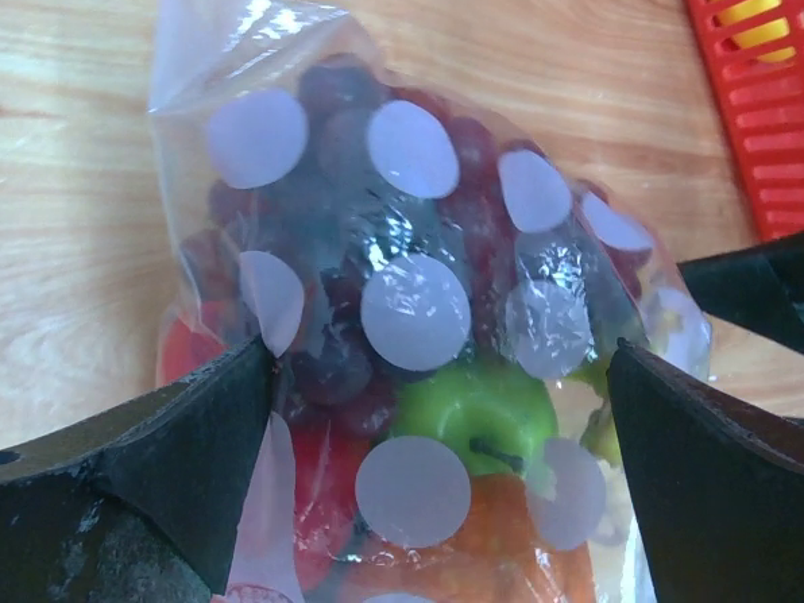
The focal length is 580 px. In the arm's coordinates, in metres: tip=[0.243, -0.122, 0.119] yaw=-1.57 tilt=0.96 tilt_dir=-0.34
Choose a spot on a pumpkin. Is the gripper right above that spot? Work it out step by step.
Pumpkin: at (494, 565)
Where the gripper would land: (442, 353)
Offset right in the picture ≈ 0.007 m
Offset up in the picture ≈ -0.050 m
Picture right, in the arm's axes = (cos(yaw), sin(yaw)) = (cos(-1.57), sin(-1.57)) = (0.001, -1.000)
Picture up, in the arm's axes = (-sin(yaw), cos(yaw)) = (1.000, 0.001)
Move = offset right × picture right + offset up × picture up = 0.007 × (0.001, -1.000) + (-0.050) × (1.000, 0.001) = (-0.050, -0.007) m
New position = tip + move = (0.243, -0.122) + (-0.050, -0.007) = (0.193, -0.129) m
Length of the move = √((-0.050)² + (-0.007)²) = 0.050 m
Lined up (within 0.02 m)? 0.050 ≥ 0.02, so no
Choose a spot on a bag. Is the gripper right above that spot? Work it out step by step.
Bag: at (439, 273)
Where the gripper would land: (442, 353)
Offset right in the picture ≈ -0.006 m
Offset up in the picture ≈ 0.020 m
Picture right, in the arm's axes = (cos(yaw), sin(yaw)) = (cos(-1.57), sin(-1.57)) = (0.001, -1.000)
Picture up, in the arm's axes = (-sin(yaw), cos(yaw)) = (1.000, 0.001)
Move = offset right × picture right + offset up × picture up = -0.006 × (0.001, -1.000) + 0.020 × (1.000, 0.001) = (0.020, 0.006) m
New position = tip + move = (0.243, -0.122) + (0.020, 0.006) = (0.263, -0.116) m
Length of the move = √(0.020² + 0.006²) = 0.021 m
Lined up (within 0.02 m)? 0.021 ≥ 0.02, so no
